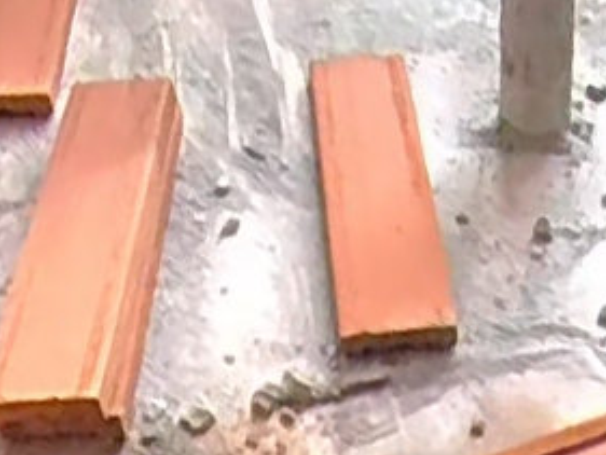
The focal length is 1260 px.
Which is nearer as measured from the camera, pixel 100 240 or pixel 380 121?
pixel 100 240

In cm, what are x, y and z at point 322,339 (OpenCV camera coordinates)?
(1.0, 5.6, 63.4)

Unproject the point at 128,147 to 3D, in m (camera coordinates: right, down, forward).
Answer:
(-0.092, -0.042, 0.679)

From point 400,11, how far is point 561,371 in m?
0.290

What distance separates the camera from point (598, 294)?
633mm

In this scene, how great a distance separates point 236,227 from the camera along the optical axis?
0.700 metres

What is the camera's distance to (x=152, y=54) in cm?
80.6

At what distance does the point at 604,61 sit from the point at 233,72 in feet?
0.746

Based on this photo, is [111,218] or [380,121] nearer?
[111,218]

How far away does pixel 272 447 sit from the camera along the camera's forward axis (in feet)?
1.956

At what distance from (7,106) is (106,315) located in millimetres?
213

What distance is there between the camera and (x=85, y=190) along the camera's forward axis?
66.0cm

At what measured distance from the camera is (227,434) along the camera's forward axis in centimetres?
60.2

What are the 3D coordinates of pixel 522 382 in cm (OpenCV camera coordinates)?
(10.7, 7.6, 60.8)

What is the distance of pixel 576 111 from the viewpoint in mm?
729

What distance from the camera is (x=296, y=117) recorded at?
2.442 ft

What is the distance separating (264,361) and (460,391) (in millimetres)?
98

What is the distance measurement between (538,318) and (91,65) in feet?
1.121

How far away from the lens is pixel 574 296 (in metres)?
0.637

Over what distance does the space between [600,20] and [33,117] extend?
35.1cm
